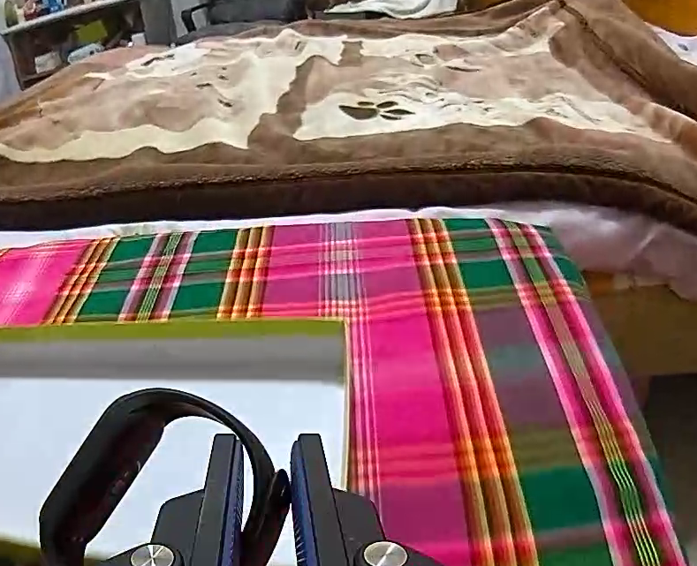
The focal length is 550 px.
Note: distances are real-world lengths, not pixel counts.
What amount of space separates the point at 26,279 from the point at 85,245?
64mm

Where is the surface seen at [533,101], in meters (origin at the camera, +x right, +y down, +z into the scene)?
(0.367, -0.352, 0.977)

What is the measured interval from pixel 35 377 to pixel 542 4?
180.0cm

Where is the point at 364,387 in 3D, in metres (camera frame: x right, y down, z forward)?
(0.010, 0.058, 0.303)

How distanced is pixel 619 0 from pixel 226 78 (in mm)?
1275

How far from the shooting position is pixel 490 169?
55.9 centimetres

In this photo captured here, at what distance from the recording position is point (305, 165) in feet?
1.93

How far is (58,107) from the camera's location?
3.319 feet

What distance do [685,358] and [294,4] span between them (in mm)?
2155

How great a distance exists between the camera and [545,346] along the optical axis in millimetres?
320

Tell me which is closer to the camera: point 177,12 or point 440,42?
point 440,42

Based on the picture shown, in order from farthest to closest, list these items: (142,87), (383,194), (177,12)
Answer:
(177,12), (142,87), (383,194)

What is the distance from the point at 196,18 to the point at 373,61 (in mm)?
1477

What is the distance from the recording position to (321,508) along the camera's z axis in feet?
0.28

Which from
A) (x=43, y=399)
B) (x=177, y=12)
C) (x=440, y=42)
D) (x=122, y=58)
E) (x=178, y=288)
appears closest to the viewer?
(x=43, y=399)

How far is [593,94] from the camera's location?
1017 mm

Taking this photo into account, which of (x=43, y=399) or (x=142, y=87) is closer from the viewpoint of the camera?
(x=43, y=399)

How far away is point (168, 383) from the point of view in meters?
0.31

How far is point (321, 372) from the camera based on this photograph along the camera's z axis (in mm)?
308

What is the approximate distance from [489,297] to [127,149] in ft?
2.19

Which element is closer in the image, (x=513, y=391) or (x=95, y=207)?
(x=513, y=391)

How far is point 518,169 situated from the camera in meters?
0.56

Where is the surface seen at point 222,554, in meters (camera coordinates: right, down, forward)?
(-0.018, 0.041, 0.074)
